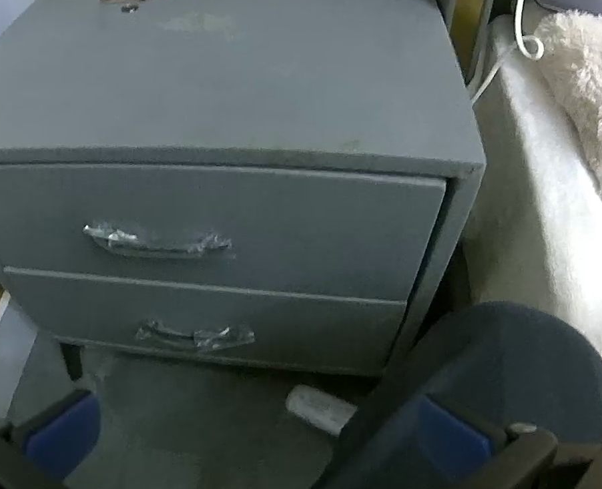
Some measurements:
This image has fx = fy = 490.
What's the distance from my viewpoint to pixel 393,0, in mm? Approximately 494 millimetres.
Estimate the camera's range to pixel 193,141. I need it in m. Maybe 0.350 metres.
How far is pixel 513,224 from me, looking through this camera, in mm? About 416 millimetres from the camera.
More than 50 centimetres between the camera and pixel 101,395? yes
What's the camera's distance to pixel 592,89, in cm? I'd say 34.8 centimetres.
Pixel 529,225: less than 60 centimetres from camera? yes
